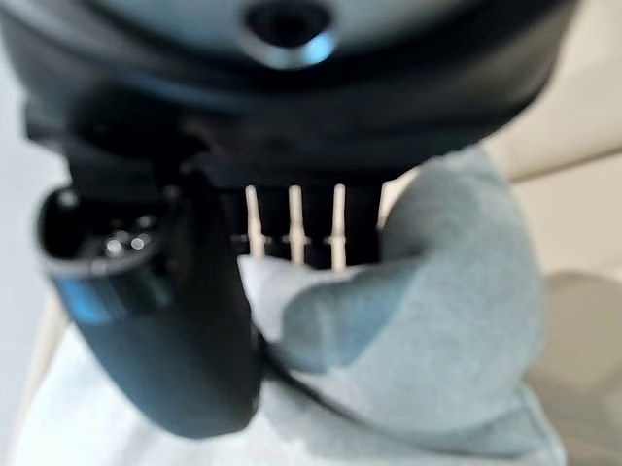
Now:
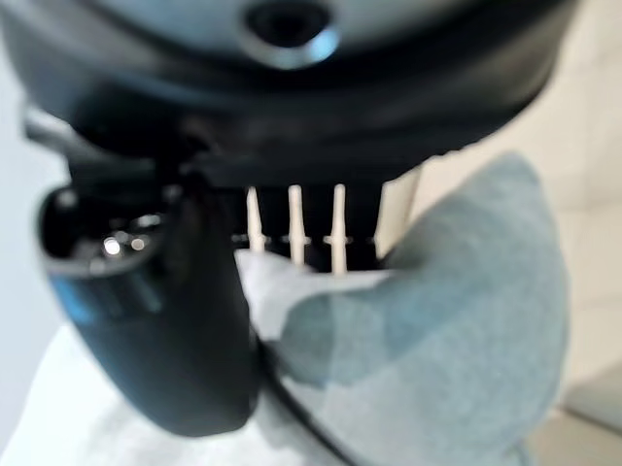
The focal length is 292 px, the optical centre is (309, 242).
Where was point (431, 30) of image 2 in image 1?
on the gripper
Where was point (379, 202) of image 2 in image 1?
on the gripper
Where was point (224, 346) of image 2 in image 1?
on the gripper
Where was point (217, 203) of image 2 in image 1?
on the gripper
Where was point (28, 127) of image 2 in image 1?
on the gripper
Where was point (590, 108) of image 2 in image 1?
out of view
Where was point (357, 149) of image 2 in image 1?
on the gripper
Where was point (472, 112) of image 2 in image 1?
on the gripper
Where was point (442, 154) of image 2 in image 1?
on the gripper
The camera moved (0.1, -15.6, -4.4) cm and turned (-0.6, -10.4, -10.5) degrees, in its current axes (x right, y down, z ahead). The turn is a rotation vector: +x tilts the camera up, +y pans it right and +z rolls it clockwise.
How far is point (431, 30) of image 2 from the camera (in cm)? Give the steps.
Match in image 1: it moves with the camera, so can't triangulate
Depth ≈ 4.4 cm
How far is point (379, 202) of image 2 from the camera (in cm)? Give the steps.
Match in image 1: it moves with the camera, so can't triangulate
Depth ≈ 10.8 cm
